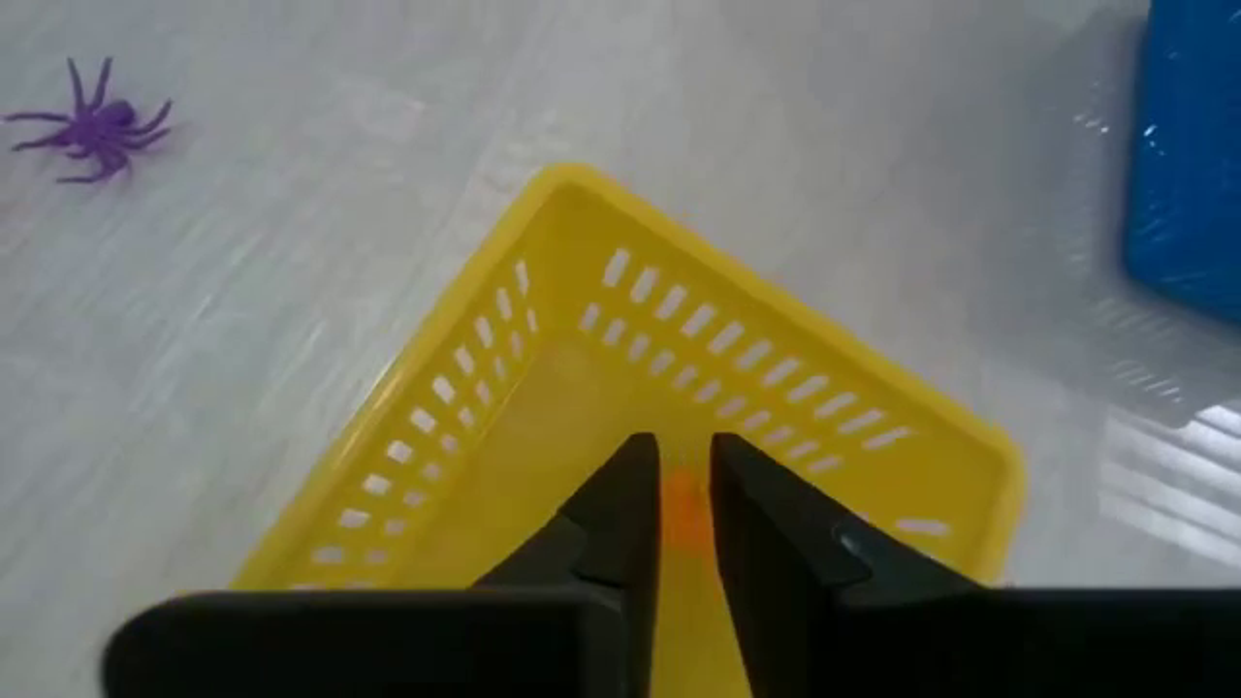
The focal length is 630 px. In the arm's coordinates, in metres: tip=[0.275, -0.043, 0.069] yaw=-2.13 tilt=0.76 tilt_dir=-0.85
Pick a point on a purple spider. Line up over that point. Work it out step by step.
Purple spider: at (88, 132)
Spot straight below the gripper: (612, 506)
Error right in the image ~ -0.134 m
Error up in the image ~ 0.084 m
Image right, in the arm's axes = (cos(yaw), sin(yaw)) = (cos(-2.13), sin(-2.13)) = (-0.531, -0.848)
Image up, in the arm's axes = (-sin(yaw), cos(yaw)) = (0.848, -0.531)
Move = error right * image right + error up * image up = -0.134 * (-0.531, -0.848) + 0.084 * (0.848, -0.531) = (0.142, 0.069) m
Target = tip + move = (0.275, -0.043) + (0.142, 0.069) = (0.417, 0.026) m
Distance to move = sqrt(0.142**2 + 0.069**2) = 0.158 m
Already lined up (within 0.02 m)? 0.158 >= 0.02, so no
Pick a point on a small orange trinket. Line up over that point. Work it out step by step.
Small orange trinket: at (683, 512)
Spot straight below the gripper: (612, 506)
Error right in the image ~ 0.019 m
Error up in the image ~ -0.001 m
Image right, in the arm's axes = (cos(yaw), sin(yaw)) = (cos(-2.13), sin(-2.13)) = (-0.531, -0.848)
Image up, in the arm's axes = (-sin(yaw), cos(yaw)) = (0.848, -0.531)
Move = error right * image right + error up * image up = 0.019 * (-0.531, -0.848) + (-0.001) * (0.848, -0.531) = (-0.011, -0.016) m
Target = tip + move = (0.275, -0.043) + (-0.011, -0.016) = (0.264, -0.059) m
Distance to move = sqrt((-0.011)**2 + (-0.016)**2) = 0.019 m
Already lined up (within 0.02 m)? 0.019 < 0.02, so yes
